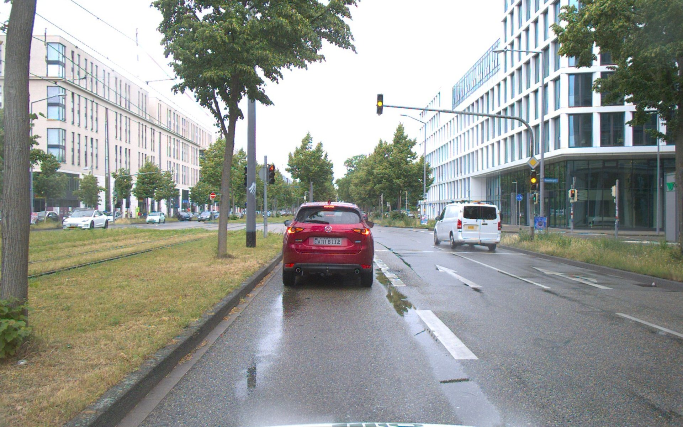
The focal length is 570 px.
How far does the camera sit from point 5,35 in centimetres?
474

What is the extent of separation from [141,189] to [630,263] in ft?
239

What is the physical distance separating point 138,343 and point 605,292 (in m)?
9.02

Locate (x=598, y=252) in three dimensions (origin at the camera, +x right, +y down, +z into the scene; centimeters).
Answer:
(769, 123, 1756)

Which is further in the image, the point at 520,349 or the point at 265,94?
the point at 265,94

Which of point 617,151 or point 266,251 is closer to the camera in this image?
point 266,251

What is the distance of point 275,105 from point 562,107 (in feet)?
134

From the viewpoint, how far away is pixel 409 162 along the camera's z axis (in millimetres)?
70942

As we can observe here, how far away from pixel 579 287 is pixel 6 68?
36.0 feet

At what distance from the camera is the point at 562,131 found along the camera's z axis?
51.3m

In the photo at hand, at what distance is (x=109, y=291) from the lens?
9.76 meters

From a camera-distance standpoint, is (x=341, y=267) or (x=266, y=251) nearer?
(x=341, y=267)

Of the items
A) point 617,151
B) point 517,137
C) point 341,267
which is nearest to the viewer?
point 341,267

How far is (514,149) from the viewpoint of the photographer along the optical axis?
211ft

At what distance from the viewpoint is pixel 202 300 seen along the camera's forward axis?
27.7 ft

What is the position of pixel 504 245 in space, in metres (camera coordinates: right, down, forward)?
(6.33, 1.35, 23.03)

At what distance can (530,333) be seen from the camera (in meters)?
7.42

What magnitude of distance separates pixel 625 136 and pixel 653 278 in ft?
135

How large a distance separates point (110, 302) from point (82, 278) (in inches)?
150

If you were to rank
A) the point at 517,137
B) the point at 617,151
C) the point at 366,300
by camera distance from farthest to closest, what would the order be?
the point at 517,137, the point at 617,151, the point at 366,300

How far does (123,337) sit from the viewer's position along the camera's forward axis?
6056 mm

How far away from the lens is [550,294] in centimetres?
1106

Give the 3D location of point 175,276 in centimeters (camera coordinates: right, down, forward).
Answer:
(-350, 129, 1171)
